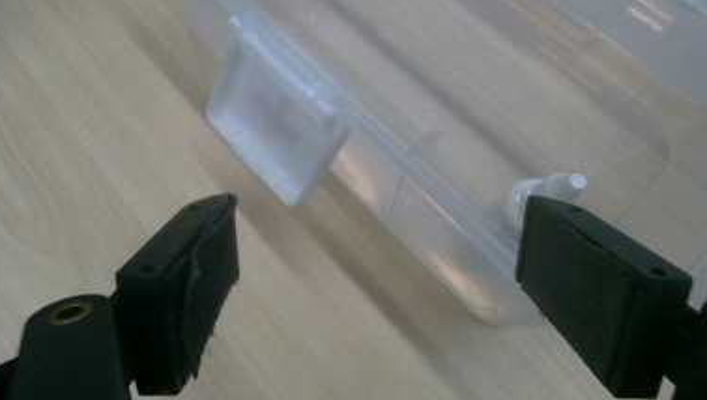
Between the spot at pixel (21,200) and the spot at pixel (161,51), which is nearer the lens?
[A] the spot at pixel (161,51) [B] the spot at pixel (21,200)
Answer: B
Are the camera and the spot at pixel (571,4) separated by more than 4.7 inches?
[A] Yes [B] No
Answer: A
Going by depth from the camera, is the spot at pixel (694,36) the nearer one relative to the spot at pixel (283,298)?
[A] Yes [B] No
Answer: B
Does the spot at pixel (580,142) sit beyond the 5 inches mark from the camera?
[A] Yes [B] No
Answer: A
